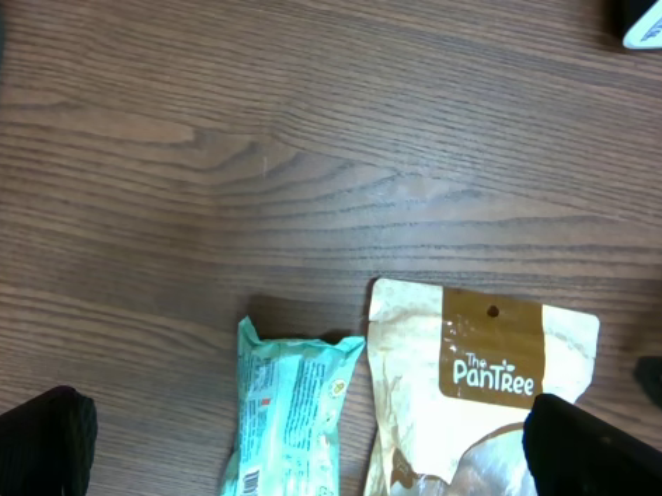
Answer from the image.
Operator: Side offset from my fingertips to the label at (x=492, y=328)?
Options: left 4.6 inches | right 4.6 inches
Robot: right 4.6 inches
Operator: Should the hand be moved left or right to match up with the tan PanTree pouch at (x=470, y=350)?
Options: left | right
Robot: right
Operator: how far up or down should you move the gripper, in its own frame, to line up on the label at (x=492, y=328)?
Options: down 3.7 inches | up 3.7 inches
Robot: down 3.7 inches
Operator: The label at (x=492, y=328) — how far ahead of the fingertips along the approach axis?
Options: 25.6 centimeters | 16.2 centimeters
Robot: 16.2 centimeters
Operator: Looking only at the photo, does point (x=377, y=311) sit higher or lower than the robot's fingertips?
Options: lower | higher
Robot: higher
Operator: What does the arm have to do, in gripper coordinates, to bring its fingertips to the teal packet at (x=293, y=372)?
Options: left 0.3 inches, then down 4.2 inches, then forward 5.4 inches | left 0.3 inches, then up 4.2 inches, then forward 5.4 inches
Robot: left 0.3 inches, then down 4.2 inches, then forward 5.4 inches
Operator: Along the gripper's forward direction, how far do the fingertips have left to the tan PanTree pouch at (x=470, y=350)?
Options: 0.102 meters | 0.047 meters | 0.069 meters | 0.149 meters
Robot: 0.149 meters
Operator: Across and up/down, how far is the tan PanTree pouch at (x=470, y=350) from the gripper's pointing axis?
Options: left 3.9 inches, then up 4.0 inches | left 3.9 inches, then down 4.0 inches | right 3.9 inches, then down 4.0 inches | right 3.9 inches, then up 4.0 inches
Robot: right 3.9 inches, then down 4.0 inches
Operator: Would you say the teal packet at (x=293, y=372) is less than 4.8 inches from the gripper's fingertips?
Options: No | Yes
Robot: No
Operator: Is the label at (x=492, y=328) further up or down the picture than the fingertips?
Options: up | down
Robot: up
